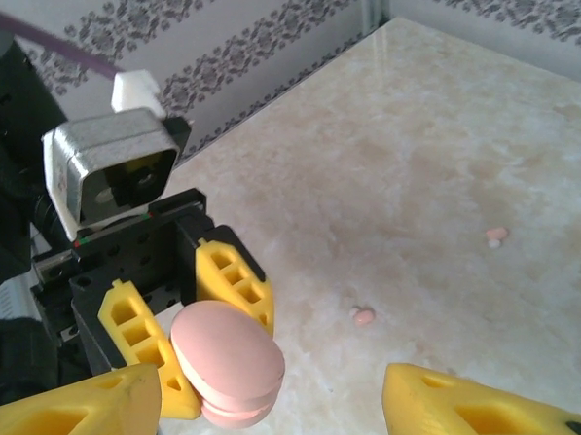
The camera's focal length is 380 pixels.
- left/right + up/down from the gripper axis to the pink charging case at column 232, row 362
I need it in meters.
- Go 0.016 meters to the left and 0.040 meters down.
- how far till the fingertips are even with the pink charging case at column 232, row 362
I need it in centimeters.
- 4.9 centimeters from the fingertips.
